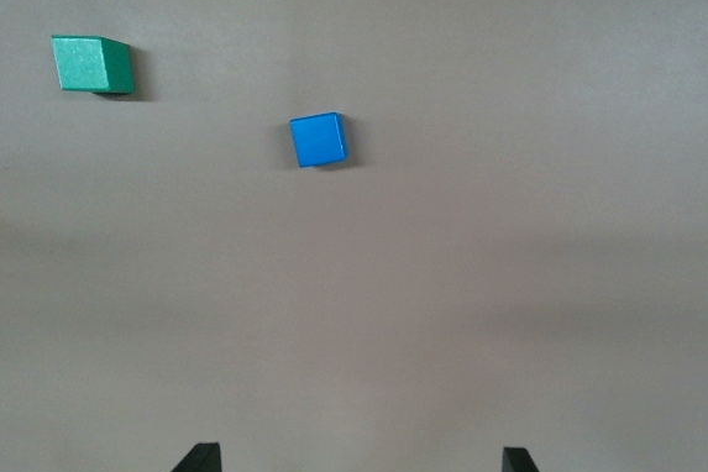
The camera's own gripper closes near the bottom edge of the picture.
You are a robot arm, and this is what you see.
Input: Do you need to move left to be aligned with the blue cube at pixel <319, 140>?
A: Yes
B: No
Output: A
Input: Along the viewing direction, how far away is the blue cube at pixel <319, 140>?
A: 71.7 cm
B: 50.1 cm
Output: B
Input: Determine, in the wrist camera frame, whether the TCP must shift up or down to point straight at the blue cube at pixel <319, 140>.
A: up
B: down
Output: A
